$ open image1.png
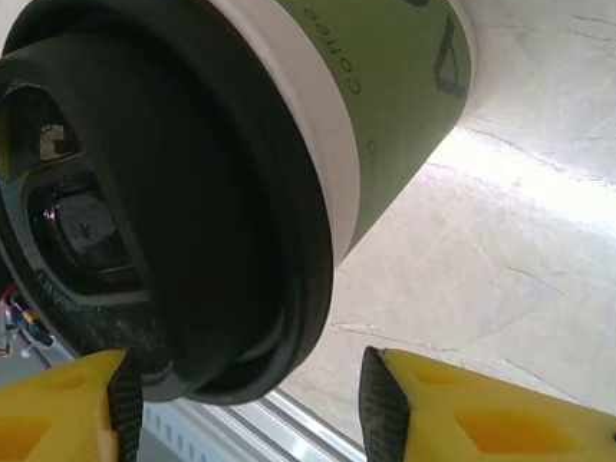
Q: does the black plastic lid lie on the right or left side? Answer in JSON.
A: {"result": "left"}
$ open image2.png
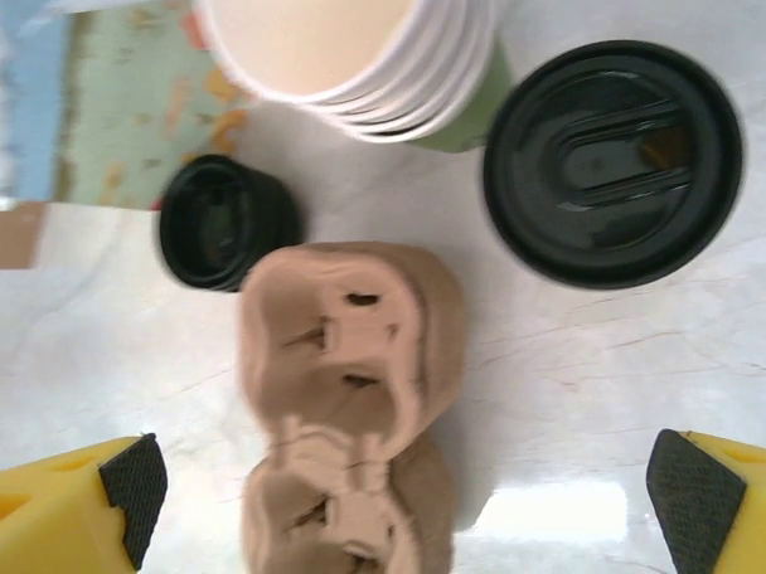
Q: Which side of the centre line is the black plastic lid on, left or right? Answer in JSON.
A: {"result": "right"}
